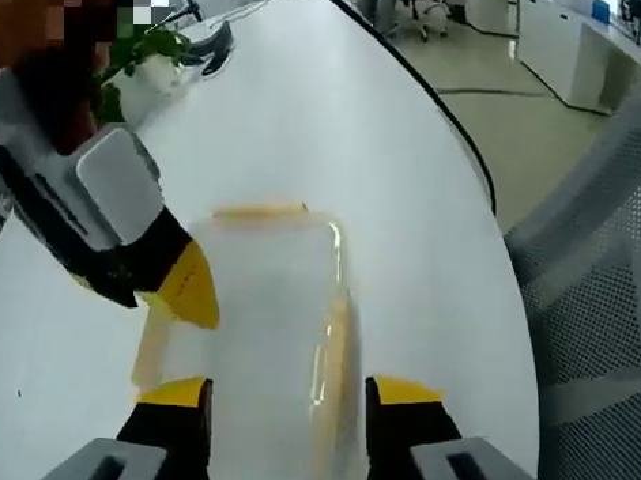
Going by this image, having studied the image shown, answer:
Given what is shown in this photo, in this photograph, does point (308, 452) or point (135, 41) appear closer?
point (308, 452)

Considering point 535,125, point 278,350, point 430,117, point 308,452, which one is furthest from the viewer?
point 535,125

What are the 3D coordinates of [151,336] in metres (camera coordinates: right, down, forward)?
(-0.148, 0.086, 0.214)

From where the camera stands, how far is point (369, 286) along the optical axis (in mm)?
205

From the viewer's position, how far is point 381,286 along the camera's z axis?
0.203 m

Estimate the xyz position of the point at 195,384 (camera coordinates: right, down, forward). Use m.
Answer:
(-0.044, 0.051, 0.086)

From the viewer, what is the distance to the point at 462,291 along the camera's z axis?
0.614 ft

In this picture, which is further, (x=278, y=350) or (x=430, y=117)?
(x=430, y=117)

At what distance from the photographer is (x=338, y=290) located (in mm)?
208

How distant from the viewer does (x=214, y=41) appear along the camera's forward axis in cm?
58.5

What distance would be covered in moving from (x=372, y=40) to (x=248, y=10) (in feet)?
3.281

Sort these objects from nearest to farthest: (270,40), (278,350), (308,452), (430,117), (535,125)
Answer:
(308,452) < (278,350) < (430,117) < (270,40) < (535,125)

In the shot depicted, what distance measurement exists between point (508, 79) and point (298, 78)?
223.5 cm

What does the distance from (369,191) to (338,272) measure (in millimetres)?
84

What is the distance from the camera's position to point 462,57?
1.925 metres

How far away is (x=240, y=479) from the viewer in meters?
0.141

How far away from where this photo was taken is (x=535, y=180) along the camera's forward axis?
3.820 ft

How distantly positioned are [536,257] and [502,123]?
5.674ft

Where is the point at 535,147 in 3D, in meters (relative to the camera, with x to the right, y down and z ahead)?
(1.266, -0.539, 1.272)

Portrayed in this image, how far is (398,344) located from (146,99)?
24.15 inches

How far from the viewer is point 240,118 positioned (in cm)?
37.4

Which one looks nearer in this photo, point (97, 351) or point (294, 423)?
point (294, 423)

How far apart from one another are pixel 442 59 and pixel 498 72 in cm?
49.7
